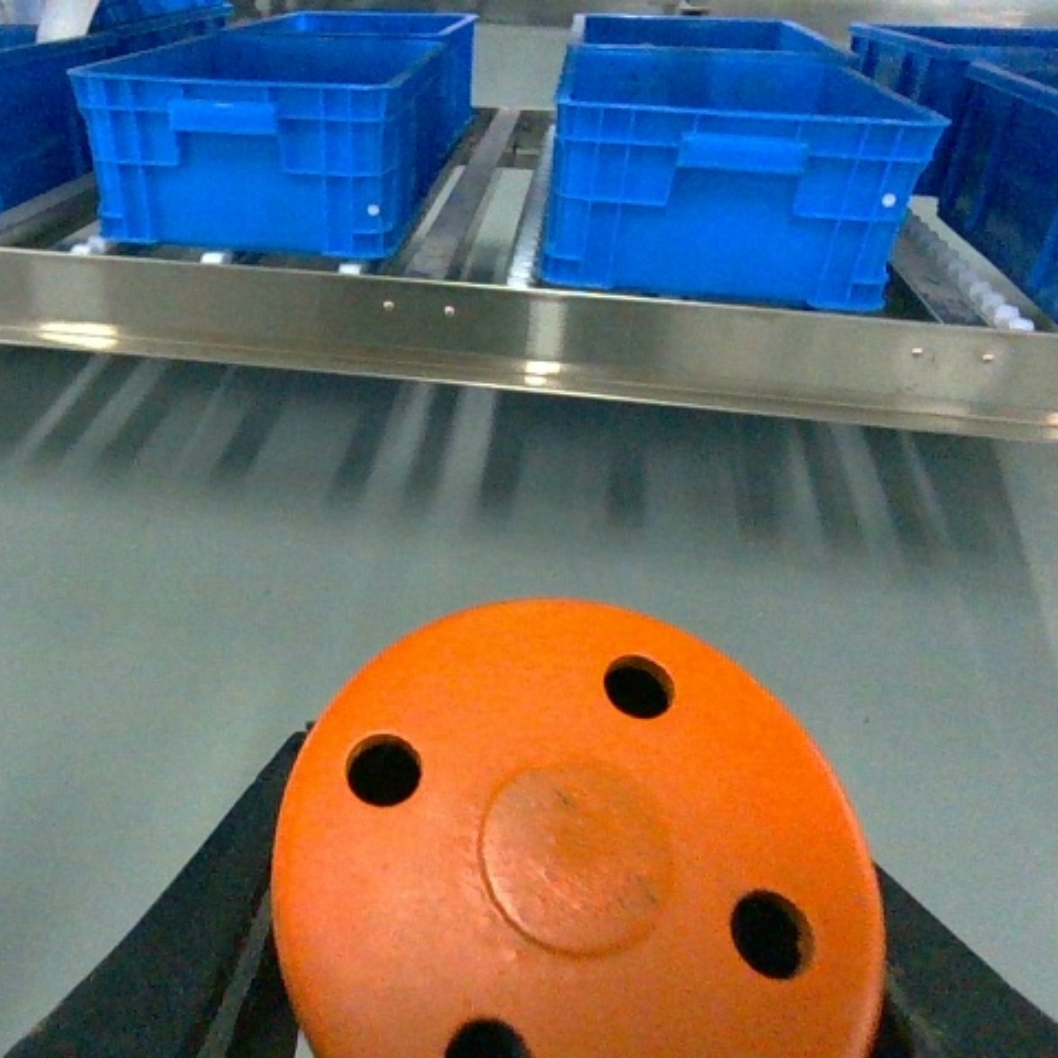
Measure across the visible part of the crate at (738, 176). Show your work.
True size ≈ 29.6 cm
Endpoints: (553, 160), (911, 191)
Size in pixels = √((911 - 553)² + (191 - 160)²) = 359 px
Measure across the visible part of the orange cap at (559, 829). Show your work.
True size ≈ 4.5 cm
Endpoints: (278, 829), (858, 829)
Size in pixels = 858 - 278 = 580 px
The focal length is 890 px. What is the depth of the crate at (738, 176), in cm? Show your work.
Depth = focal length × true size / size in pixels = 890 × 29.6 / 359 = 73.4 cm
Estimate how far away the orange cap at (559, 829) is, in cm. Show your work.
Depth = focal length × true size / size in pixels = 890 × 4.5 / 580 = 6.9 cm
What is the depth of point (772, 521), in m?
1.102
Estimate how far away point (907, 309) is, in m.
0.817
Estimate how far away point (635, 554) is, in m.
1.064
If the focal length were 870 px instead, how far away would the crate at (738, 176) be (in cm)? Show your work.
Depth = focal length × true size / size in pixels = 870 × 29.6 / 359 = 71.7 cm
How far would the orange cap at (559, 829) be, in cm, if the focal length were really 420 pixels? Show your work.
Depth = focal length × true size / size in pixels = 420 × 4.5 / 580 = 3.3 cm
